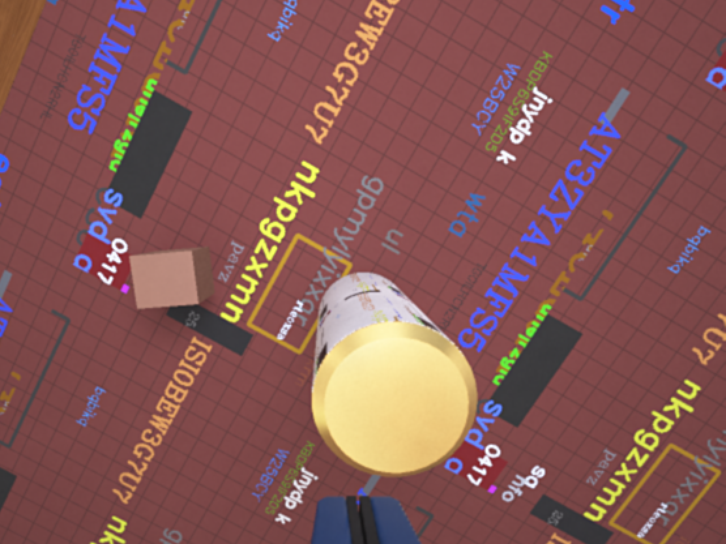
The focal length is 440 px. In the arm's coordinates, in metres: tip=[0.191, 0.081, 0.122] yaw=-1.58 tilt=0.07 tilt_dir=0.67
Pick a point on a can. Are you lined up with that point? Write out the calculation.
Can: pixel (387, 381)
Going straight down, the gripper lands at: (347, 408)
Offset right in the picture ~ 0.013 m
Offset up in the picture ~ 0.009 m
Picture right, in the arm's axes = (cos(yaw), sin(yaw)) = (cos(-1.58), sin(-1.58)) = (-0.009, -1.000)
Picture up, in the arm's axes = (-sin(yaw), cos(yaw)) = (1.000, -0.009)
Move = offset right * picture right + offset up * picture up = 0.013 * (-0.009, -1.000) + 0.009 * (1.000, -0.009) = (0.009, -0.013) m
New position = tip + move = (0.191, 0.081) + (0.009, -0.013) = (0.200, 0.068) m
Length of the move = sqrt(0.009**2 + (-0.013)**2) = 0.016 m
Lined up (within 0.02 m)? 0.016 < 0.02, so yes
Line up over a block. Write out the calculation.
Block: pixel (173, 277)
Going straight down, the gripper lands at: (347, 408)
Offset right in the picture ~ -0.088 m
Offset up in the picture ~ 0.028 m
Picture right, in the arm's axes = (cos(yaw), sin(yaw)) = (cos(-1.58), sin(-1.58)) = (-0.009, -1.000)
Picture up, in the arm's axes = (-sin(yaw), cos(yaw)) = (1.000, -0.009)
Move = offset right * picture right + offset up * picture up = -0.088 * (-0.009, -1.000) + 0.028 * (1.000, -0.009) = (0.029, 0.088) m
New position = tip + move = (0.191, 0.081) + (0.029, 0.088) = (0.220, 0.169) m
Length of the move = sqrt(0.029**2 + 0.088**2) = 0.093 m
Lined up before moving (within 0.02 m)? 0.093 >= 0.02, so no
